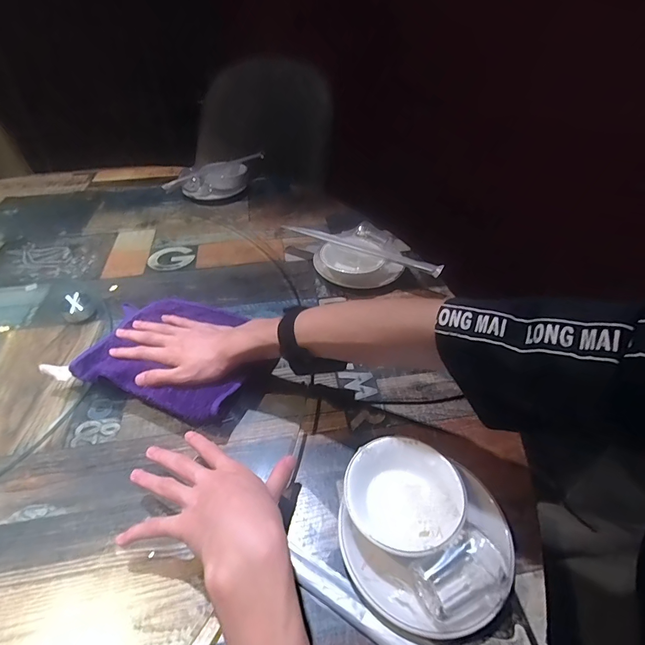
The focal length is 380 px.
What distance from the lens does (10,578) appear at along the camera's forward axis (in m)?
0.350

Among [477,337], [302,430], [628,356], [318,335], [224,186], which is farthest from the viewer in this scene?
[224,186]

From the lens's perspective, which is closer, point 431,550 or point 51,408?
point 431,550

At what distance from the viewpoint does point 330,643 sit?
31.9 cm

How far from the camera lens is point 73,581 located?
1.147ft

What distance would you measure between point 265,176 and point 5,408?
0.761m

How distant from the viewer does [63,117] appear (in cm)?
177.5

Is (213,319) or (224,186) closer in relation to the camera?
(213,319)

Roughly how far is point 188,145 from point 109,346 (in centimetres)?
188.6

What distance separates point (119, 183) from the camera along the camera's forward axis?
3.310ft

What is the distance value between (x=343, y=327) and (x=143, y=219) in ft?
2.231

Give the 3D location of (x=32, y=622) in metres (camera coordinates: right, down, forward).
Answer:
(-0.253, 0.261, 0.329)

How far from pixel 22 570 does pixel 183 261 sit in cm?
51.8

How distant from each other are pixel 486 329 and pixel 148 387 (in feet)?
1.253

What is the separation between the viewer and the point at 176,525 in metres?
0.318

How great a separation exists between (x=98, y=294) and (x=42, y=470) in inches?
12.56

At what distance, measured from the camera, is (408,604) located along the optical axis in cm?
32.7

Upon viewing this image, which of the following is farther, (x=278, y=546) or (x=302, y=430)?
(x=302, y=430)

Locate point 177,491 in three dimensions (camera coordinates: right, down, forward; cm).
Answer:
(-13.3, 15.6, 34.6)

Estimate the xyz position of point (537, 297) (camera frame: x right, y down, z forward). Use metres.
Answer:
(0.459, -0.054, 0.805)

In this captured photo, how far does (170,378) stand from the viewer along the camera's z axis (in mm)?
449

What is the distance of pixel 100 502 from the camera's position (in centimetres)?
40.1

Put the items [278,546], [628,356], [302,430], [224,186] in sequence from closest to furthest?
[628,356] < [278,546] < [302,430] < [224,186]
